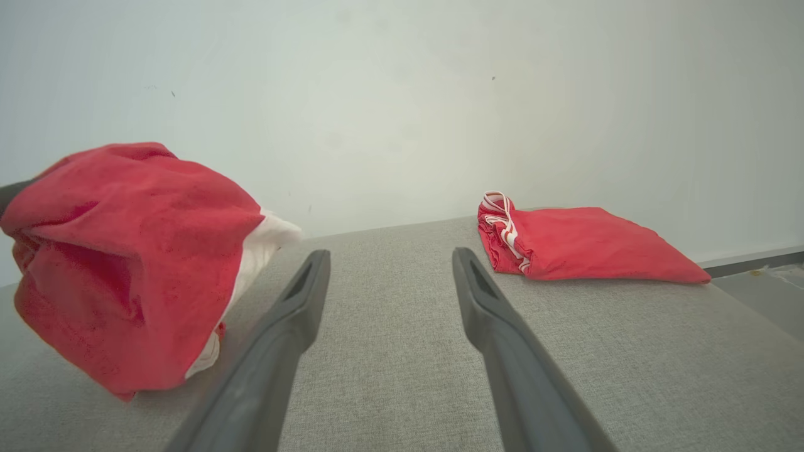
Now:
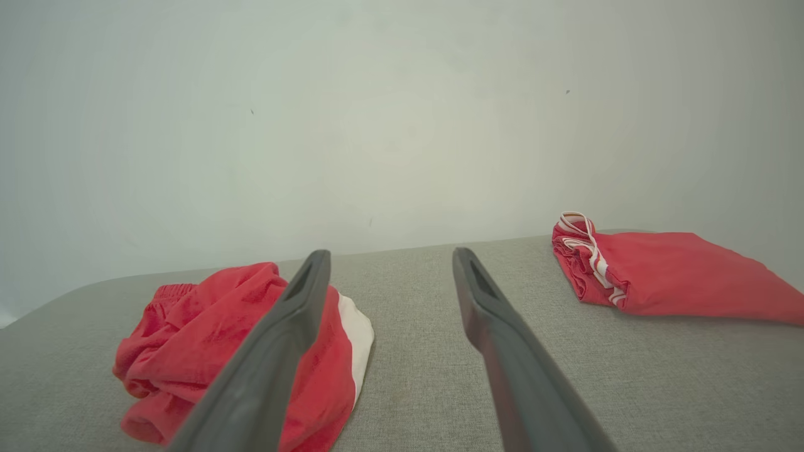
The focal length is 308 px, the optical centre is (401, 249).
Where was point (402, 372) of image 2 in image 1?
[323, 347]
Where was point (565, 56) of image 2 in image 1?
[490, 42]
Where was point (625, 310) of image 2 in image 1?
[530, 276]
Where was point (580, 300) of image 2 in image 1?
[494, 270]
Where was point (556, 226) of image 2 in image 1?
[481, 205]
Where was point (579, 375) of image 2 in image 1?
hidden
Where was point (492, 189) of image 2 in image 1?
[427, 173]
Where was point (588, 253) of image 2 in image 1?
[503, 228]
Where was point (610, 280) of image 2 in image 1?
[518, 250]
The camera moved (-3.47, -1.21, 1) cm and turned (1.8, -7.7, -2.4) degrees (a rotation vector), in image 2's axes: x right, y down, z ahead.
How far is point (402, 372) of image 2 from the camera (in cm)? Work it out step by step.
Match in image 1: (323, 347)
Lens distortion: small
Without the rotation = (323, 347) rotated by (-1.8, 7.7, 2.4) degrees = (361, 353)
Shift in x = 361 − 402 = -41 px
Pixels from centre = 361 − 401 = -40 px
Depth = (focal length × move right − pixels from centre × move ahead) ÷ shift = (308 × (-3.47) − (-40) × 1) ÷ (-41) = (-1068.76 − (-40)) ÷ (-41) = -1028.76 ÷ (-41) = 25.1 cm
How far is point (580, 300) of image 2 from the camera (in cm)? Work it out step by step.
Match in image 1: (494, 270)
Lens distortion: small
Without the rotation = (494, 270) rotated by (-1.8, 7.7, 2.4) degrees = (540, 286)
Shift in x = 540 − 580 = -40 px
Pixels from centre = 540 − 401 = 139 px
Depth = (focal length × move right − pixels from centre × move ahead) ÷ shift = (308 × (-3.47) − 139 × 1) ÷ (-40) = (-1068.76 − 139) ÷ (-40) = -1207.76 ÷ (-40) = 30.2 cm
